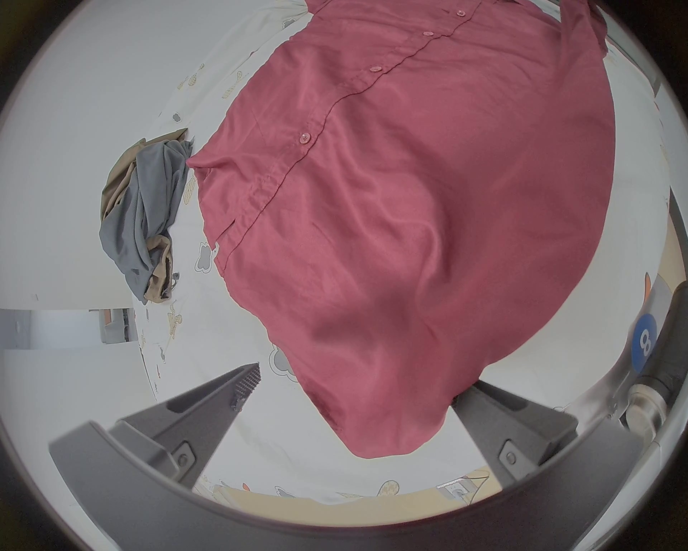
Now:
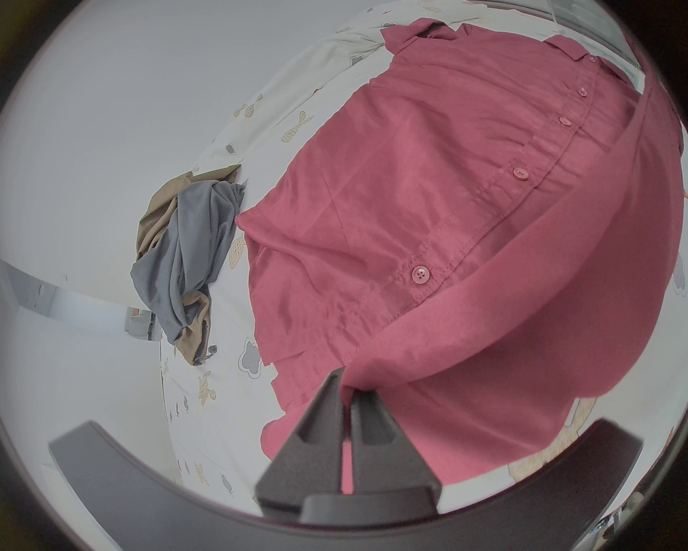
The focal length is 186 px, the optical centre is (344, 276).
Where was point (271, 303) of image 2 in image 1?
[215, 201]
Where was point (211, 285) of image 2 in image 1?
[170, 228]
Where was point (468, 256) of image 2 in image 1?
[329, 114]
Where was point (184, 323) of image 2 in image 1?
[150, 266]
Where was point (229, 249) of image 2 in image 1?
[183, 191]
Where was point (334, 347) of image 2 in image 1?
[255, 203]
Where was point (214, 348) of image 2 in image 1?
[177, 274]
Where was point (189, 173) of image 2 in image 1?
[143, 140]
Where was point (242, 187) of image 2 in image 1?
[190, 143]
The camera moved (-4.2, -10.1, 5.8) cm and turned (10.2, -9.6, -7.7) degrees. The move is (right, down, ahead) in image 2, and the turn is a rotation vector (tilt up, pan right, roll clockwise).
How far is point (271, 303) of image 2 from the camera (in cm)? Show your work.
In image 1: (215, 201)
Lens distortion: too large to triangulate
Depth ≈ 17.7 cm
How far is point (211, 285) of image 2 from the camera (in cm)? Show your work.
In image 1: (170, 228)
Lens distortion: too large to triangulate
Depth ≈ 30.2 cm
